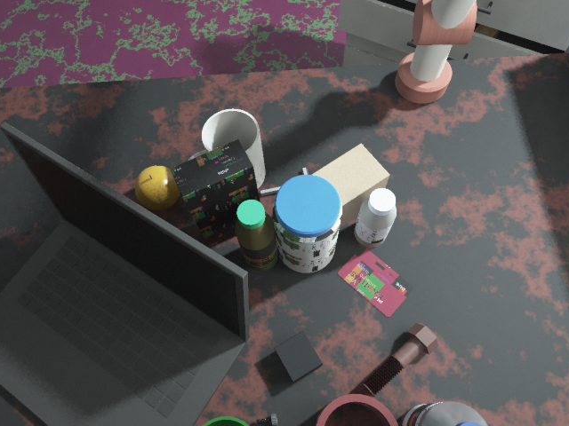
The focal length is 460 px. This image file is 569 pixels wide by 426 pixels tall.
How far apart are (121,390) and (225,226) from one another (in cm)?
23.9

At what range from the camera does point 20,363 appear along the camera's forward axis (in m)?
0.575

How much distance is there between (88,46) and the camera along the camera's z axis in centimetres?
202.6

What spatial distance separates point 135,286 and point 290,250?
221 mm

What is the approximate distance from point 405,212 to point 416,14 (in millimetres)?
269

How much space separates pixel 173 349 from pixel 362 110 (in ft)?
1.469

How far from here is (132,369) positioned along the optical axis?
1.863ft

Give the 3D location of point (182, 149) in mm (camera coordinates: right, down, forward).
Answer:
(-158, -99, 710)

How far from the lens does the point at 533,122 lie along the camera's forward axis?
70.9 cm

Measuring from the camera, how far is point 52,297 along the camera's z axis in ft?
1.994

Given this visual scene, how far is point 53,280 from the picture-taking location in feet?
2.026

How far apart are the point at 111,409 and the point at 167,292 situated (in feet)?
0.507

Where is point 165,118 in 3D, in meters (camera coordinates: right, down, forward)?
(-0.191, -0.152, 0.735)

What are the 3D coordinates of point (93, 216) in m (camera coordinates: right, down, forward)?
(-0.228, 0.004, 0.542)

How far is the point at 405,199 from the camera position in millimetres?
664

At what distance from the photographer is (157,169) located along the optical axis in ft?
2.076

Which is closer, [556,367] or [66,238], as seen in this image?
[556,367]

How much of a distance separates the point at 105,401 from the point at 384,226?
0.402 meters

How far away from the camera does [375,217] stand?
561 millimetres
